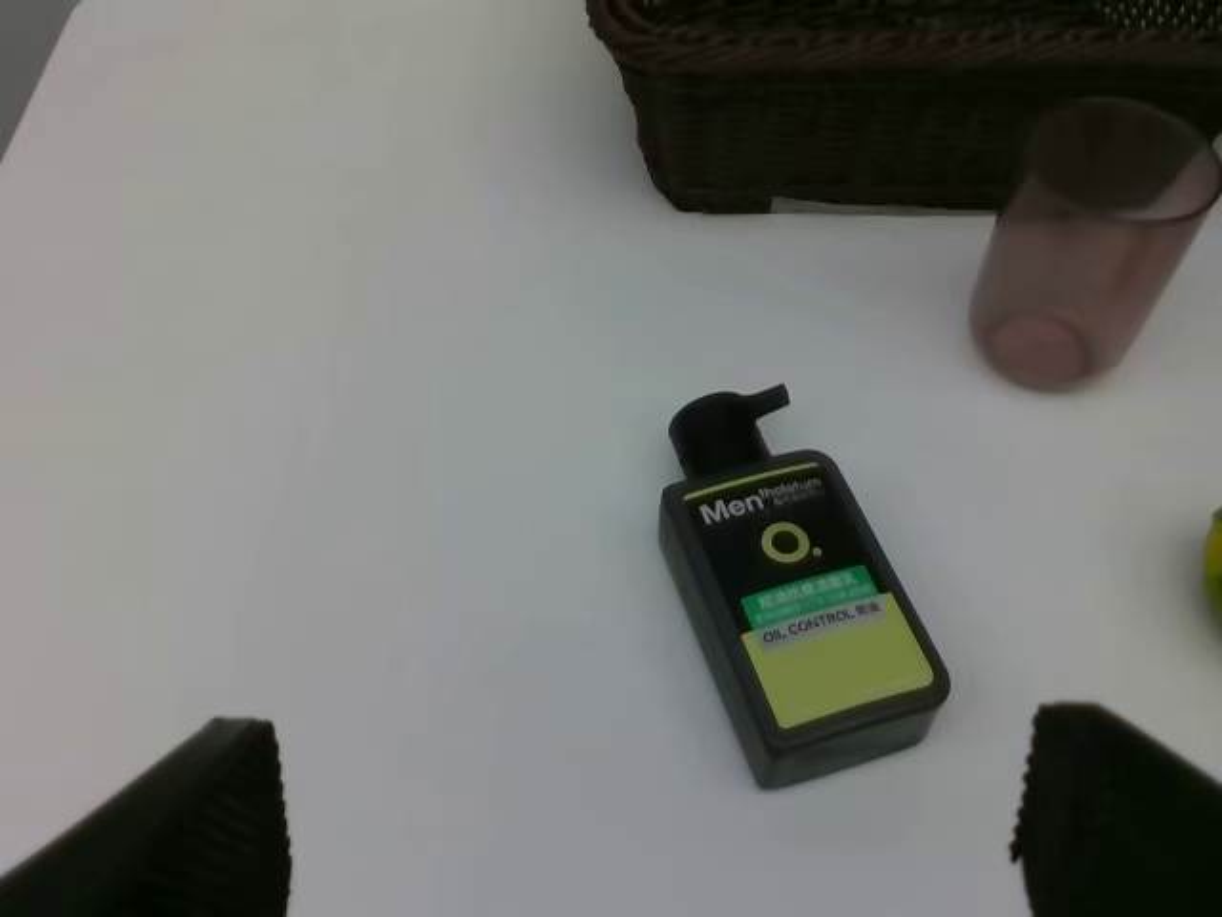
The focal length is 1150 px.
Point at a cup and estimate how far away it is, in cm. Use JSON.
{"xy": [1087, 245], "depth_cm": 40.6}
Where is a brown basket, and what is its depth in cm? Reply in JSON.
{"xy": [898, 96], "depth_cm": 47.5}
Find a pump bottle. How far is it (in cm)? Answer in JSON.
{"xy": [800, 621], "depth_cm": 37.5}
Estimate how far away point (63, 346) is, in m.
0.49
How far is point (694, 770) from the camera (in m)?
0.38
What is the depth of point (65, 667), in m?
0.40
